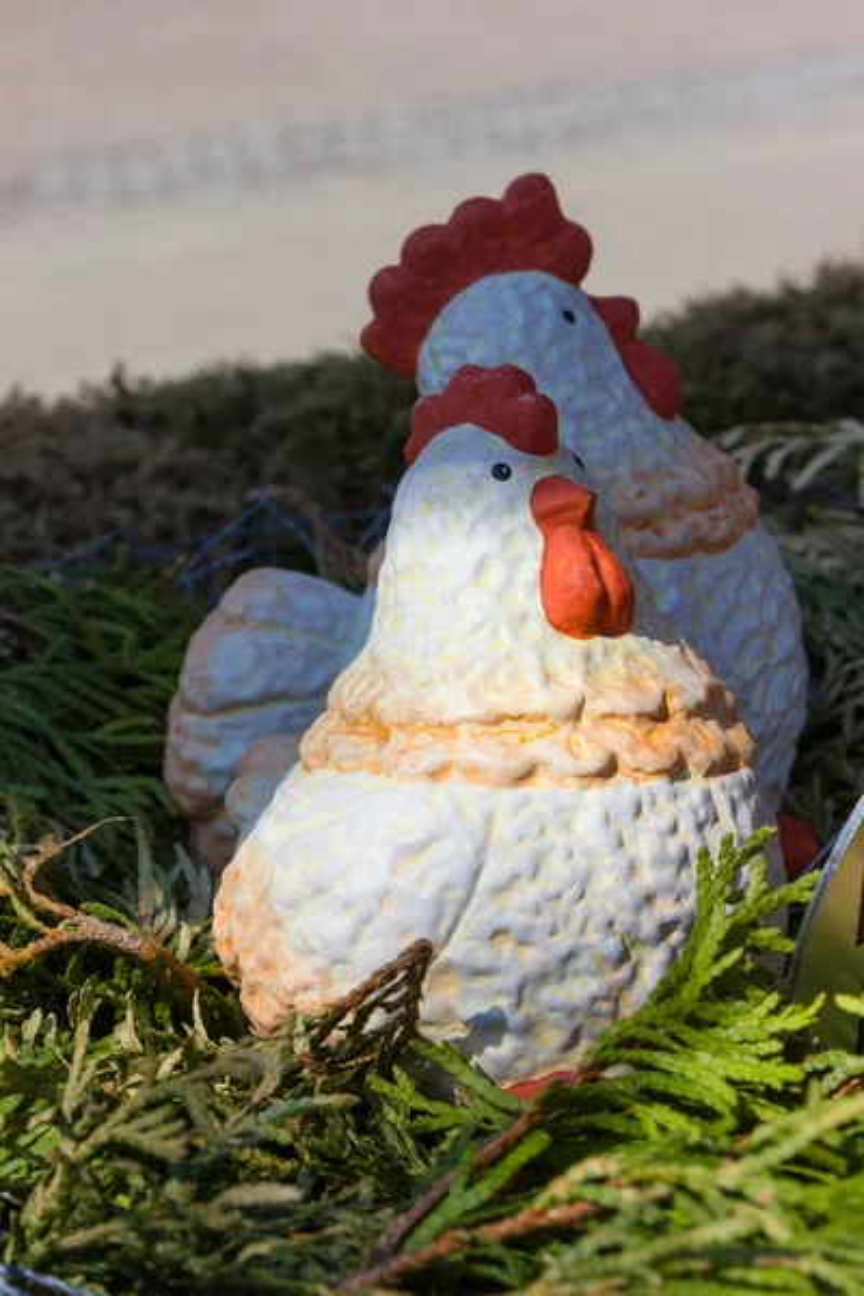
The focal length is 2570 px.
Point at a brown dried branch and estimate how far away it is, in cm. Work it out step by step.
Position in the image: (469, 1240)
Edge pixels: (335, 1288), (597, 1206)
Span in pixels = sqrt((597 - 335)**2 + (1288 - 1206)**2) = 275 px
True span ~ 6.7 cm
Distance from the camera = focal length * true span / span in pixels = 2570 * 6.7 / 275 = 62.6 cm
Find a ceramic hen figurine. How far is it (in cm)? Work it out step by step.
Position in the image: (493, 761)
Edge pixels: (448, 1033), (551, 405)
Span in pixels = sqrt((551 - 448)**2 + (1033 - 405)**2) = 636 px
True span ~ 17.8 cm
Distance from the camera = focal length * true span / span in pixels = 2570 * 17.8 / 636 = 71.9 cm
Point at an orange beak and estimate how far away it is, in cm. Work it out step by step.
Position in the image: (579, 564)
Edge pixels: (549, 478), (601, 633)
Span in pixels = sqrt((601 - 549)**2 + (633 - 478)**2) = 163 px
True span ~ 4.6 cm
Distance from the camera = focal length * true span / span in pixels = 2570 * 4.6 / 163 = 72.5 cm
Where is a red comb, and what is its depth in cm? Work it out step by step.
Position in the image: (469, 262)
Edge pixels: (361, 333), (560, 208)
Span in pixels = sqrt((560 - 361)**2 + (333 - 208)**2) = 235 px
True span ~ 8.0 cm
Distance from the camera = focal length * true span / span in pixels = 2570 * 8.0 / 235 = 87.5 cm
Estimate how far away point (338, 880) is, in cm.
71.2
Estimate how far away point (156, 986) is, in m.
0.760
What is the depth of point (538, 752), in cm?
71.2
